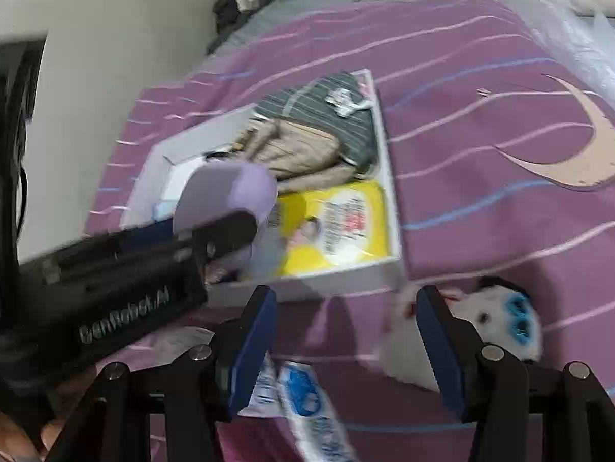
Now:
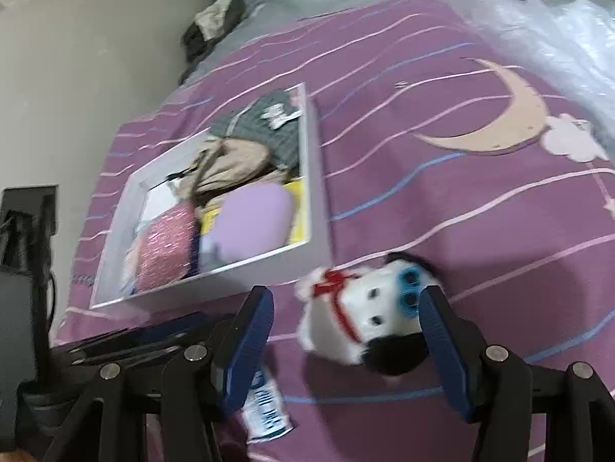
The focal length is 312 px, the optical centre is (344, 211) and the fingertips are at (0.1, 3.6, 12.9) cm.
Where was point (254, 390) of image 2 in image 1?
[309, 417]
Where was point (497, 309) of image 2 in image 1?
[584, 343]
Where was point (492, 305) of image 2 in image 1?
[580, 339]
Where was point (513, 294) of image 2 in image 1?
[598, 329]
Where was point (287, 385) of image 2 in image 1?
[352, 412]
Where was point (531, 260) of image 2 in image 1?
[614, 299]
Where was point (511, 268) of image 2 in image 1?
[598, 304]
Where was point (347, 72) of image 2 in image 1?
[415, 65]
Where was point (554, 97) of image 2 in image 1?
out of view
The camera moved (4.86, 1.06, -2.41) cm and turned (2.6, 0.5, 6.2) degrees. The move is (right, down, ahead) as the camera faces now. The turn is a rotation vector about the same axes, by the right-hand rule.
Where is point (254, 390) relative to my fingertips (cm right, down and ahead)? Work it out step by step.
Match in image 1: (309, 417)
Lens distortion: too large to triangulate
Depth by eye ≈ 16.4 cm
Right of the camera ≈ -5.6 cm
Down from the camera ≈ 11.0 cm
From the fingertips = (right, down, depth) − fingertips = (-5.6, 11.0, 16.4) − (0.1, 3.6, 12.9) = (-5.7, 7.4, 3.5) cm
Between the fingers? no
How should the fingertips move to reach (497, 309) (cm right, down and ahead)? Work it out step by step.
Match in image 1: (584, 343)
Lens distortion: too large to triangulate
Depth by eye ≈ 12.7 cm
Right of the camera ≈ 7.1 cm
Down from the camera ≈ 4.5 cm
From the fingertips = (right, down, depth) − fingertips = (7.1, 4.5, 12.7) − (0.1, 3.6, 12.9) = (7.0, 0.9, -0.2) cm
Between the fingers? no
